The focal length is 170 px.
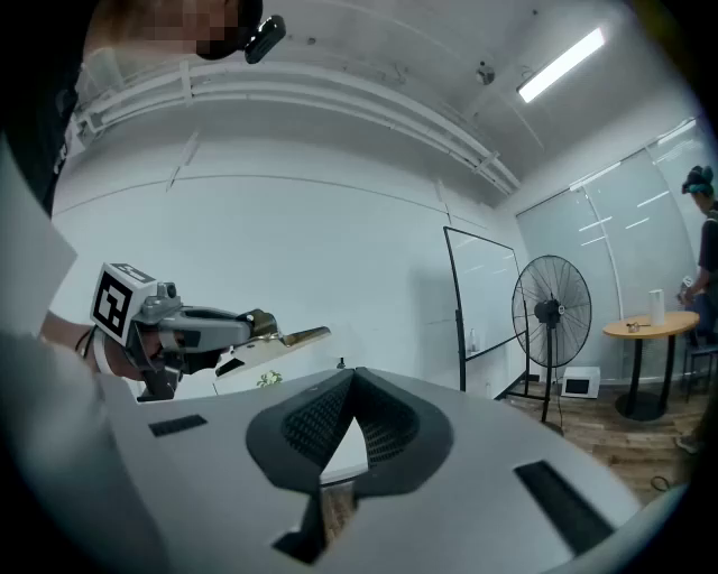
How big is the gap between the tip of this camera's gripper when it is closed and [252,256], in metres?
1.015

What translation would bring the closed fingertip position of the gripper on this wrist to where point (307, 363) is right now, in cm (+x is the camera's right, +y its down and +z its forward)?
(-28.6, 40.2, 79.1)

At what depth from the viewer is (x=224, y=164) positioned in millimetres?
888

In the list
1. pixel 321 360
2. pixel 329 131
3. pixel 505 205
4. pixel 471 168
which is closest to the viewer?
pixel 321 360

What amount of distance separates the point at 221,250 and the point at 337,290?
0.739 meters

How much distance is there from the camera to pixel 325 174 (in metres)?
1.175

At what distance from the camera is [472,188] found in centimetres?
203.6

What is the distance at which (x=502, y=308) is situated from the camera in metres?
1.237

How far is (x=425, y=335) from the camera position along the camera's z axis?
48.70 inches

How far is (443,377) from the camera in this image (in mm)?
1241

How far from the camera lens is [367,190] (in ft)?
4.222

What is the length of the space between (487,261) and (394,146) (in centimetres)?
154.8

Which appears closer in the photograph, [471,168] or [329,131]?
[329,131]

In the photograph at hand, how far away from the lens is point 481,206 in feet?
6.642

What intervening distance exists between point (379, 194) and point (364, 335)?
112.7cm

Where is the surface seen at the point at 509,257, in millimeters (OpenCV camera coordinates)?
(1654, -297, 1494)

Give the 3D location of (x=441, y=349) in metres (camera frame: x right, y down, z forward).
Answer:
(0.680, 0.538, 1.276)

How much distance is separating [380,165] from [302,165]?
74.0 centimetres

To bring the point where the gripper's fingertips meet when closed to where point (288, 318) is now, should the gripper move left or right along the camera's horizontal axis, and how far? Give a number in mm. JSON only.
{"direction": "left", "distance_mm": 389}

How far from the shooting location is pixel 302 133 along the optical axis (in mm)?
1171

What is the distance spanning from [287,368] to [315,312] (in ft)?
1.175

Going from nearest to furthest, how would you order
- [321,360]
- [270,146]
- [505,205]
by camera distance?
[321,360] < [270,146] < [505,205]

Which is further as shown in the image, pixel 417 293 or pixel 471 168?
pixel 471 168

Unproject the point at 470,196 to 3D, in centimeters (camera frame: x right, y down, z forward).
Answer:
(153.7, -121.1, 194.7)

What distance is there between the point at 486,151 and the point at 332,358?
245.2 centimetres

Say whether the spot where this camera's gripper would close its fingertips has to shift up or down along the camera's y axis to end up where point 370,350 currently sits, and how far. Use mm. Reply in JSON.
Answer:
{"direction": "down", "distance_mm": 374}

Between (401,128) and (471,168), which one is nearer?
(401,128)
